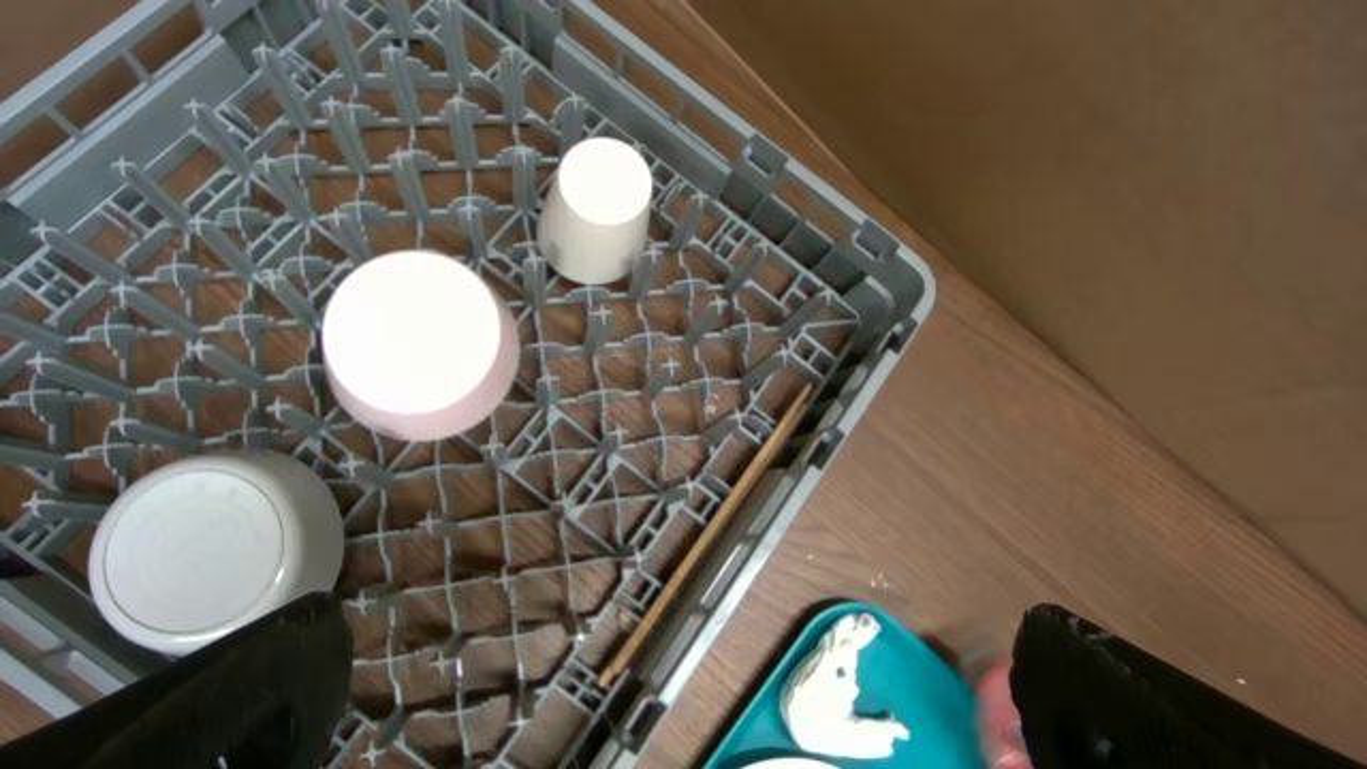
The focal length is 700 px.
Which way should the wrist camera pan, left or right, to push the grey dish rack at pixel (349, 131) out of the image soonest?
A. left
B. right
B.

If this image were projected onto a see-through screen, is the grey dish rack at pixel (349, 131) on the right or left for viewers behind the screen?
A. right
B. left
A.

